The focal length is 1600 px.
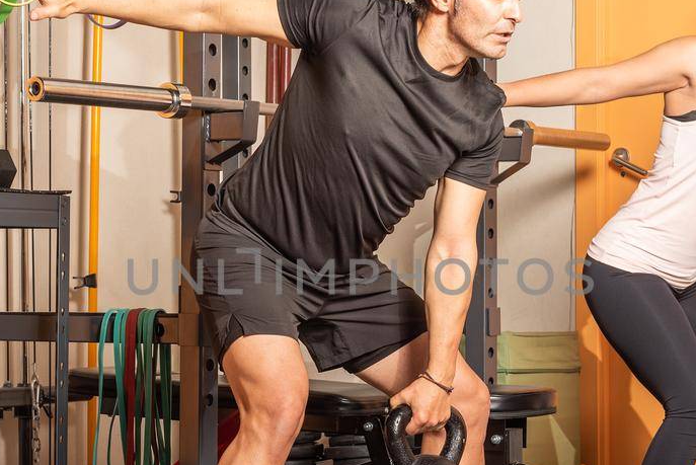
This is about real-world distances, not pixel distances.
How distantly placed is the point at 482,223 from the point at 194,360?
2.97 ft

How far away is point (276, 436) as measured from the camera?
280 centimetres

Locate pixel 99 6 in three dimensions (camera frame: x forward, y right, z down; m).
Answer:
(2.70, -0.42, -0.38)

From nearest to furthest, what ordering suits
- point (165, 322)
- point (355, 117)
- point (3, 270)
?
point (355, 117) → point (165, 322) → point (3, 270)

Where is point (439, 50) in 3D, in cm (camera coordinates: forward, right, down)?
(286, 16, -32)

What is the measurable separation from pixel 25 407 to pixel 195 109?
1.13 m

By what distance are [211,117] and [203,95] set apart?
0.17ft

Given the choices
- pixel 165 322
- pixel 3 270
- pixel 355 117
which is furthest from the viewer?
pixel 3 270

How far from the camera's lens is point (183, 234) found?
3319 millimetres

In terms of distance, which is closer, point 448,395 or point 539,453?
point 448,395

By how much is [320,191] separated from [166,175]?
2179mm

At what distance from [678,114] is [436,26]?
931 millimetres

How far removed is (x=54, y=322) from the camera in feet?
11.3

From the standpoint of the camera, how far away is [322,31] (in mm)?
2816

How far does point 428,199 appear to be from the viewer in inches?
202

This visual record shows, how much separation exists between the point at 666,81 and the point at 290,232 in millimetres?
1052

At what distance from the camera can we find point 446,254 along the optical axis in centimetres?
296

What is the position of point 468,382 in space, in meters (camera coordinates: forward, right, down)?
(3.09, 0.23, 0.29)

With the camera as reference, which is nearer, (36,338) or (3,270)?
(36,338)

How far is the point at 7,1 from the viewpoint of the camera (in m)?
3.54

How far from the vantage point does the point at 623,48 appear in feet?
15.5

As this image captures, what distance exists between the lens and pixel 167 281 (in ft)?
16.5
